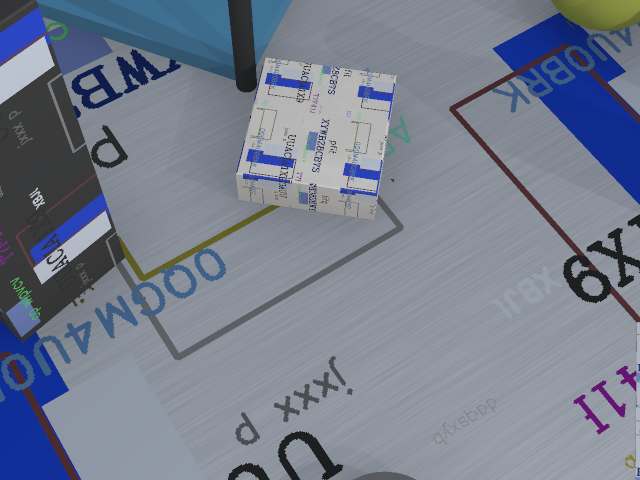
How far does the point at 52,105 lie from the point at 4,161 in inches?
1.20

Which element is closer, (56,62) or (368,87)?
(56,62)

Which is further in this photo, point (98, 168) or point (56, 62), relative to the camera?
point (98, 168)

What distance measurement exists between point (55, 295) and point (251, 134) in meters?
0.136

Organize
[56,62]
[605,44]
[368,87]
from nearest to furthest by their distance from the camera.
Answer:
[56,62] < [368,87] < [605,44]

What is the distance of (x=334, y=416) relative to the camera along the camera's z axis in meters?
0.496

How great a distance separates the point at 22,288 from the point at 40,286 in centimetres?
1.3

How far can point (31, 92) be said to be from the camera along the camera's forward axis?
392 mm

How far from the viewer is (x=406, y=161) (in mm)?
571

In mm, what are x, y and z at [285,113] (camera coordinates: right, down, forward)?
(-19, -71, 552)

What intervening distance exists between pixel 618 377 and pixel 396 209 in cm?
14.9

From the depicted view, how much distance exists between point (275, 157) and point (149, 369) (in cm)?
13.2

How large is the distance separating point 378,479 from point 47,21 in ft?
1.164

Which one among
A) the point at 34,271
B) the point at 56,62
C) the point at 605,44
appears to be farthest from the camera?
the point at 605,44

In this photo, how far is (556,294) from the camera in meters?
0.530

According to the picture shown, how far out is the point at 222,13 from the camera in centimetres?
60.6

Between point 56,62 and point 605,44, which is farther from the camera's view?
point 605,44

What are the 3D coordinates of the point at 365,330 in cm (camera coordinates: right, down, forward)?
(2.4, 4.8, 51.9)

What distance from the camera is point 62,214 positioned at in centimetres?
46.4

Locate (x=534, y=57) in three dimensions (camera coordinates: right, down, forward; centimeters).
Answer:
(13.2, -11.3, 60.9)

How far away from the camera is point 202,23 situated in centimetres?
60.2

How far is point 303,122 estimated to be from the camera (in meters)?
0.549

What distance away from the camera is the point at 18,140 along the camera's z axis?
15.93 inches
